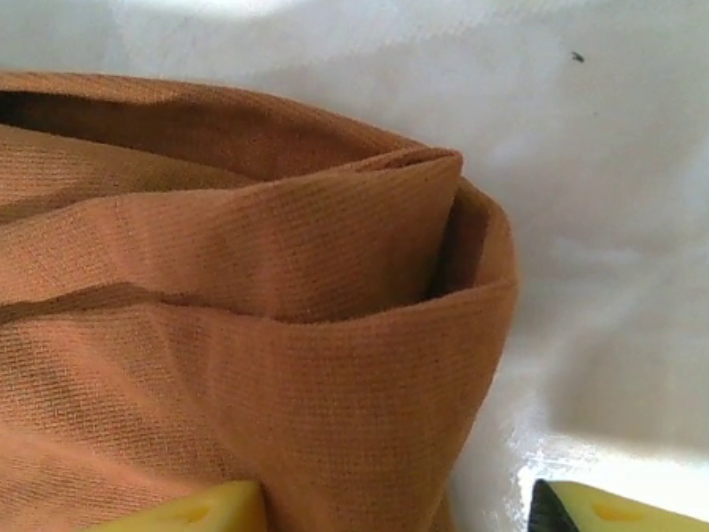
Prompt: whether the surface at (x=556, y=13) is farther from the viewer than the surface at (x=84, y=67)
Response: no

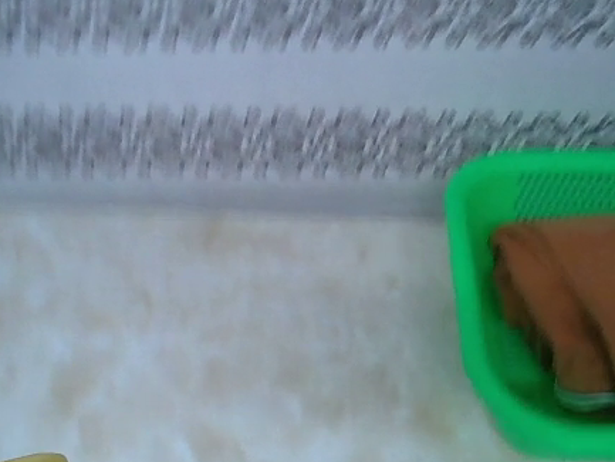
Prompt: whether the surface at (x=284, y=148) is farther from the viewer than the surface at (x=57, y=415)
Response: yes

